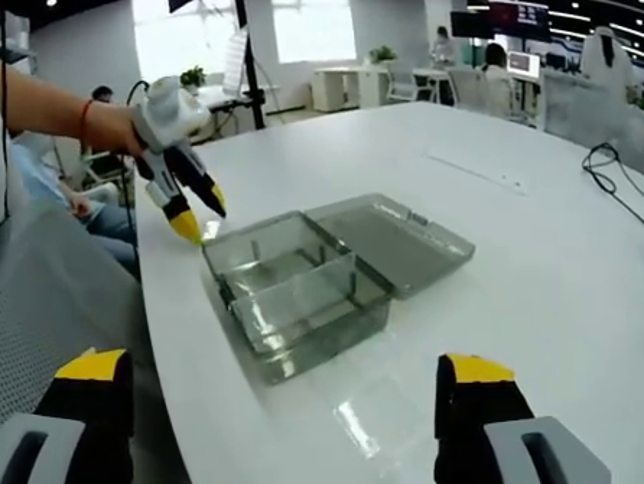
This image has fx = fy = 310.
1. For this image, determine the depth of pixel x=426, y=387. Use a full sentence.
Pixel x=426, y=387 sits 200 millimeters from the camera.
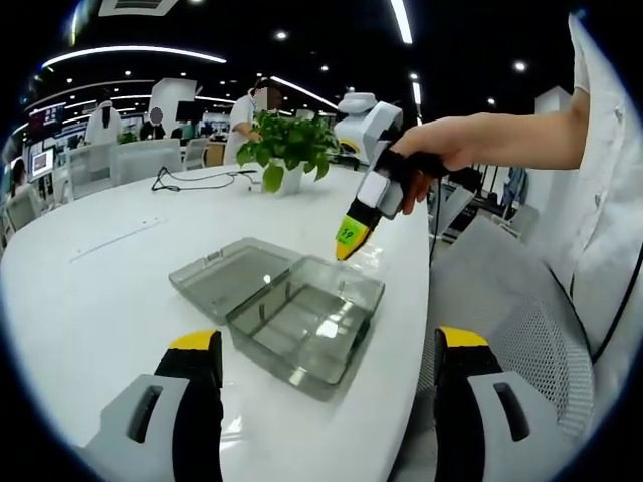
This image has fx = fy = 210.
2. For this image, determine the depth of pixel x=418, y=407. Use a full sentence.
Pixel x=418, y=407 sits 152 millimeters from the camera.
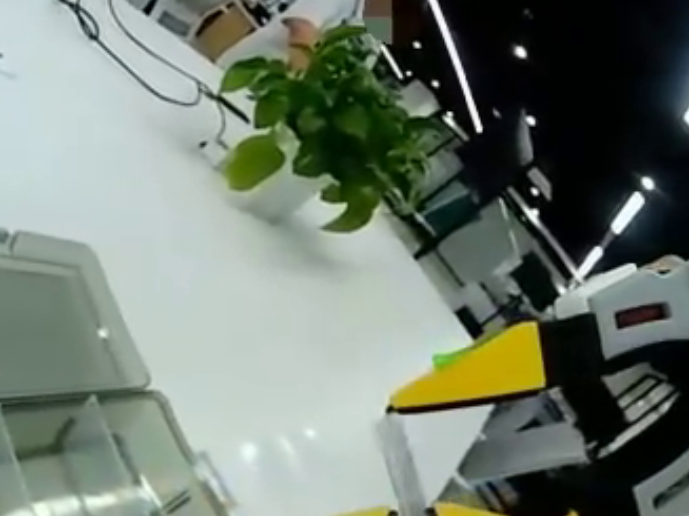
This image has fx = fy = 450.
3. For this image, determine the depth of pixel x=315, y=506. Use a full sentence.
Pixel x=315, y=506 sits 319 millimeters from the camera.
